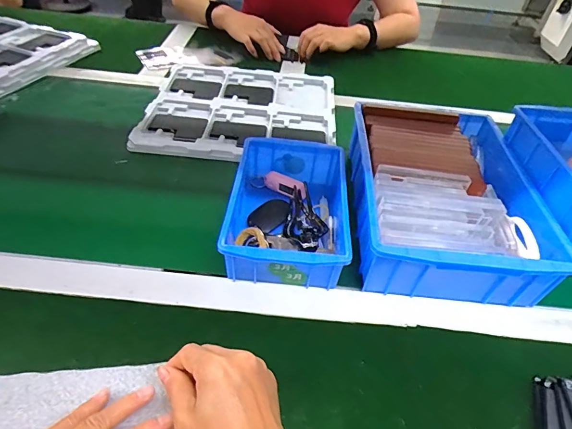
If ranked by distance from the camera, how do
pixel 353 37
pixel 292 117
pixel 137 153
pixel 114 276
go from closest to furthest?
pixel 114 276
pixel 137 153
pixel 292 117
pixel 353 37

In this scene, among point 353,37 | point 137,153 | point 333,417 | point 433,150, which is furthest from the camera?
point 353,37

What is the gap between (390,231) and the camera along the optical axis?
1.261ft

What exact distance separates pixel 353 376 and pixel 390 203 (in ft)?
0.59

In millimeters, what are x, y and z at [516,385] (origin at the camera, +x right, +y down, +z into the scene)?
(215, 160, 346)

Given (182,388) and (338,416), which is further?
(338,416)

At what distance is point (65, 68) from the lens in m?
0.68

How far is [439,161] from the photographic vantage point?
19.02 inches

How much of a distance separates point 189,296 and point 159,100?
373mm

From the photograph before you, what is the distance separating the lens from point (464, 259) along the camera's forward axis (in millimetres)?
347

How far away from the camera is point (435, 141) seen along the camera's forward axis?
1.657ft

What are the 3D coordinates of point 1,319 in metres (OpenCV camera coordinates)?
(-0.278, 0.103, 0.363)

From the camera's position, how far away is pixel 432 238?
383 mm

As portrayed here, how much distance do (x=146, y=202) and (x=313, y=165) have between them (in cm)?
54.3

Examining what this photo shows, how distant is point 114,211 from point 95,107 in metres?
0.33

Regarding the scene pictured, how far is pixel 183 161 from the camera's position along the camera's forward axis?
563 millimetres

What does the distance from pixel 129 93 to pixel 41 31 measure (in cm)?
23.3

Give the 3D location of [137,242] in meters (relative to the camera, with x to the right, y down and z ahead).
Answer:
(-0.407, 0.077, 1.022)

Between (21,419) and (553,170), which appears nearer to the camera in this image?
(21,419)

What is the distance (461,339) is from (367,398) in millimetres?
122

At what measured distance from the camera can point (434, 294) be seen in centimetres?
40.5

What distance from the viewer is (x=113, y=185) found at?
555 mm

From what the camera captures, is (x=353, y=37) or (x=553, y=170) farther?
(x=353, y=37)
